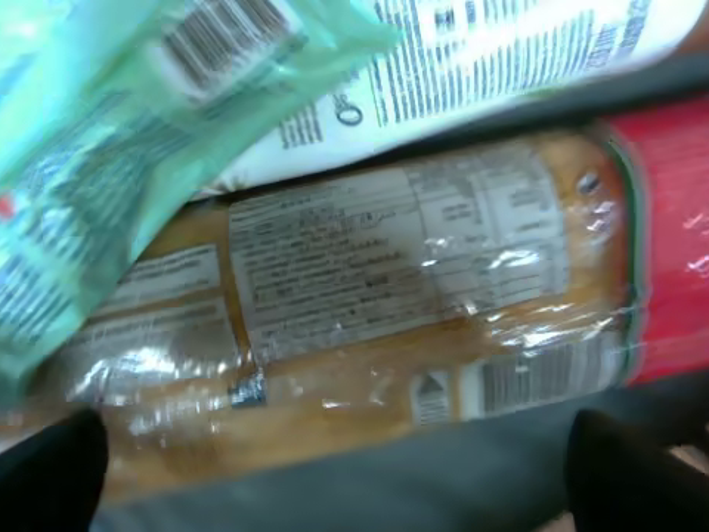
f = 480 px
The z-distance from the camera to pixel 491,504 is 166 mm.
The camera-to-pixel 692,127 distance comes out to 123 mm.
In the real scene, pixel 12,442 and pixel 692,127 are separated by 192 mm, point to point.
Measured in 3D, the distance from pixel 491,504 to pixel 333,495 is 54 mm.
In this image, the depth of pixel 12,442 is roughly 120 mm.
